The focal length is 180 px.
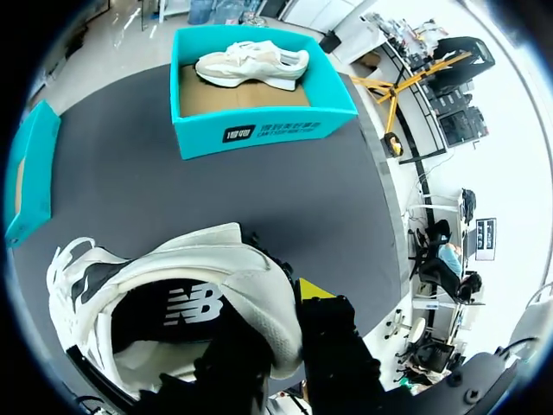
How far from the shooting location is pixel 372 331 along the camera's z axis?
1570mm

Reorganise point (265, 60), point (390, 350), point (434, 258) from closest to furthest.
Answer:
1. point (265, 60)
2. point (434, 258)
3. point (390, 350)

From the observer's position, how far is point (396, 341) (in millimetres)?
1825

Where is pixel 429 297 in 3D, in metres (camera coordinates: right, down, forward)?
(2.029, 1.225, 1.822)

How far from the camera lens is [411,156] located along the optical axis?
2.233m

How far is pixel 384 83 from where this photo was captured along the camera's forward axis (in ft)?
5.200

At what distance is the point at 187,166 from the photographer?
1.037 feet

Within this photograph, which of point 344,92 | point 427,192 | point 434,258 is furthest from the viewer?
point 427,192

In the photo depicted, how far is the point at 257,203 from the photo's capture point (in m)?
0.375

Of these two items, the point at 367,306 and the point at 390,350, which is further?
the point at 390,350

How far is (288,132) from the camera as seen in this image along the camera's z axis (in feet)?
1.189

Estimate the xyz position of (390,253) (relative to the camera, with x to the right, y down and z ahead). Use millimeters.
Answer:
(358, 143, 558)

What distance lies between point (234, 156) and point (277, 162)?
99mm

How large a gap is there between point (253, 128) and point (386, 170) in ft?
1.709

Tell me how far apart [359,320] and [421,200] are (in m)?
2.536

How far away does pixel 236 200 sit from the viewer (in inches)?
13.99

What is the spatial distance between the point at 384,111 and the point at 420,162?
0.953m

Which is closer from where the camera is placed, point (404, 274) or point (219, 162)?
point (219, 162)

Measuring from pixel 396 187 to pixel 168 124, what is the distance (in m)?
2.231

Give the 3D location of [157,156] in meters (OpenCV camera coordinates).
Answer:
(-0.267, -0.116, 0.287)

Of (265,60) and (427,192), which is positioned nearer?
(265,60)

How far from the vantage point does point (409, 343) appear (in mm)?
2018

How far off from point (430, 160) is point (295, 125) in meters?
2.702
